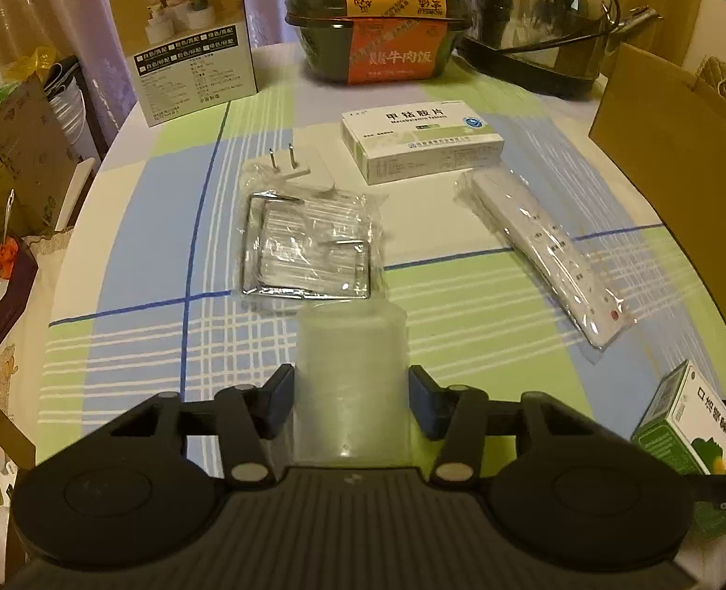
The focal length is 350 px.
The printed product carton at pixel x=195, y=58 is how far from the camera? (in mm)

267

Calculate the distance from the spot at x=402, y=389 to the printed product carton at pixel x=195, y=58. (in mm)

357

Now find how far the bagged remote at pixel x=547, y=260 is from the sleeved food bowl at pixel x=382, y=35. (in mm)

267

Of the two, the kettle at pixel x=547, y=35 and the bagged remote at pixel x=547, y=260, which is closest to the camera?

bagged remote

